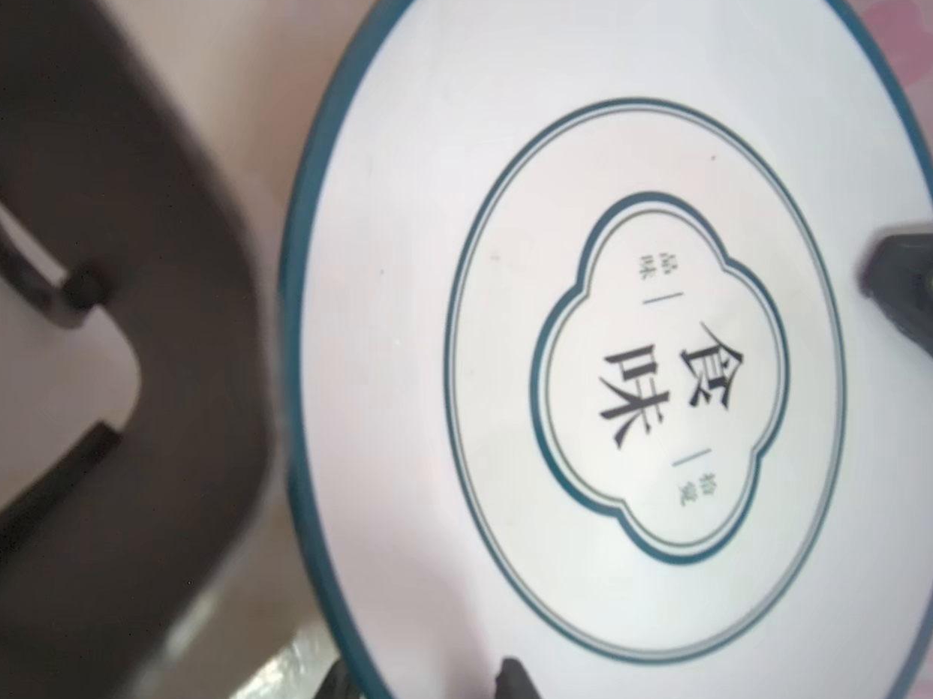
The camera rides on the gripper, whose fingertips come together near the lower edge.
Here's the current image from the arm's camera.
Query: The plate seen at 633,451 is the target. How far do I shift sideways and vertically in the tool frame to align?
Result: The gripper should go 5.2 centimetres right and 2.1 centimetres up.
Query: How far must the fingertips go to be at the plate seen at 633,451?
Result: Something like 7.1 centimetres.
